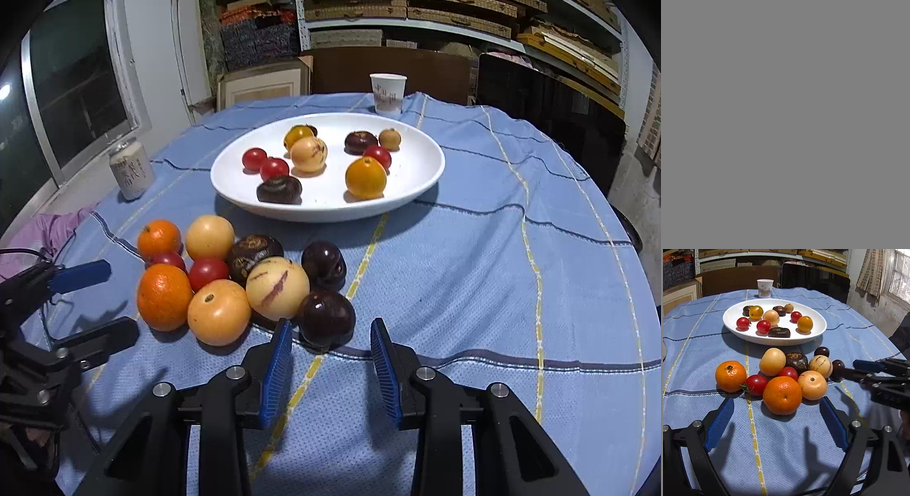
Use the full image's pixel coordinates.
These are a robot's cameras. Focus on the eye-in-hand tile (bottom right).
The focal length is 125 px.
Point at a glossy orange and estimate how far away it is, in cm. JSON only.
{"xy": [782, 395], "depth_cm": 13.1}
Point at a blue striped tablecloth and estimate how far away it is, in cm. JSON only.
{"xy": [686, 374], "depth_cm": 18.1}
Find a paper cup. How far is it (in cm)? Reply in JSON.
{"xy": [765, 288], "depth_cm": 46.0}
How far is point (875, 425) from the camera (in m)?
0.135
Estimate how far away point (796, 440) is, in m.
0.129
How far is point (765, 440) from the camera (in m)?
0.128
